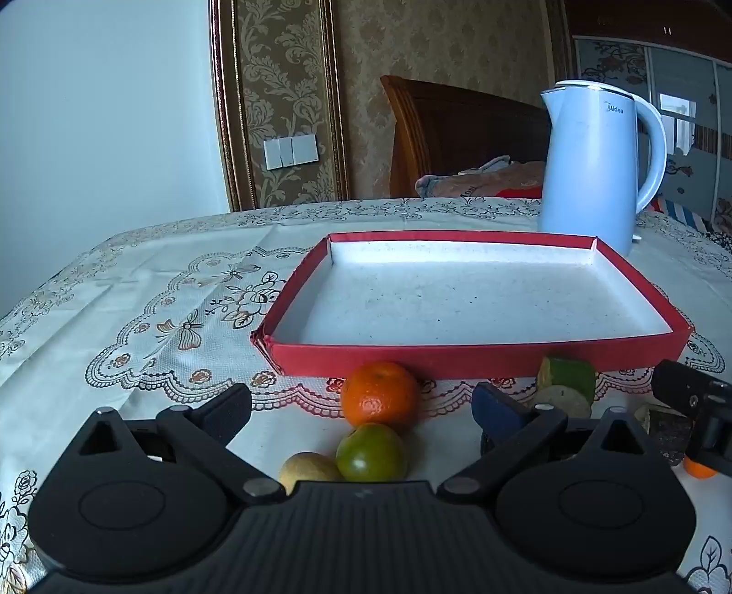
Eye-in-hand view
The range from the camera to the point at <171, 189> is 83.3 centimeters.
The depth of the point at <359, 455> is 14.0 centimeters.
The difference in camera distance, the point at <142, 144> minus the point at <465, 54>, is -60.5 centimeters.
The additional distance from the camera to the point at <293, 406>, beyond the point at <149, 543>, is 16.7 centimeters.
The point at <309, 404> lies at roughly 20.8 centimeters from the camera.
